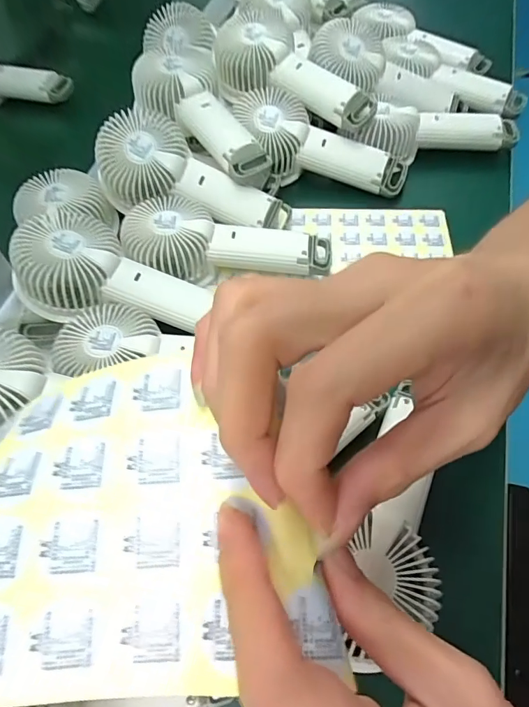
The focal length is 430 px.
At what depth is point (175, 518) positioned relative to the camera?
0.133m

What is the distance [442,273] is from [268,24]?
1.532 ft

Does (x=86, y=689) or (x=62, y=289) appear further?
(x=62, y=289)

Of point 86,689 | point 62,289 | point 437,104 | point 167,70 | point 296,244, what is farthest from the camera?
point 437,104

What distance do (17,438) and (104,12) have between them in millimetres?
791

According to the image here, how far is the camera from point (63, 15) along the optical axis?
772 millimetres

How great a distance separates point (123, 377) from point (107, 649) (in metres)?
0.091

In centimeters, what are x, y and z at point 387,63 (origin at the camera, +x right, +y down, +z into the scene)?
(12.9, -30.2, 49.3)

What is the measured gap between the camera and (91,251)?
33.6cm

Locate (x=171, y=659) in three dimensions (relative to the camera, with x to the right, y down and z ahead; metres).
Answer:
(-0.028, 0.090, 0.115)

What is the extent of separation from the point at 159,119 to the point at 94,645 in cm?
41.4

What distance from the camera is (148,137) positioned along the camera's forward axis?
15.36 inches

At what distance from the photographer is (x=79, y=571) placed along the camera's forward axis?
124 mm

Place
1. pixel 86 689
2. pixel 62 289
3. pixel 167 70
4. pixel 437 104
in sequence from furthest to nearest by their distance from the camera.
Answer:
pixel 437 104 → pixel 167 70 → pixel 62 289 → pixel 86 689

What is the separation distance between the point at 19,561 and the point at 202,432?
0.070 m

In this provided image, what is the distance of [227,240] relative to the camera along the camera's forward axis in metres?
0.376

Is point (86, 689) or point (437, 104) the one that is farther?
point (437, 104)

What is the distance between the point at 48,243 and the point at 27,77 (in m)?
0.349

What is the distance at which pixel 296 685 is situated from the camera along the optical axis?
0.301 ft

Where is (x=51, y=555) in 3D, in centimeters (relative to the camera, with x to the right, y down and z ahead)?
(-6.7, 6.4, 12.6)

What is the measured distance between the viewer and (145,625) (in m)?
0.119

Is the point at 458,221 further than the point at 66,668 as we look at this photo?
Yes

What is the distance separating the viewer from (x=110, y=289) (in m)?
0.337
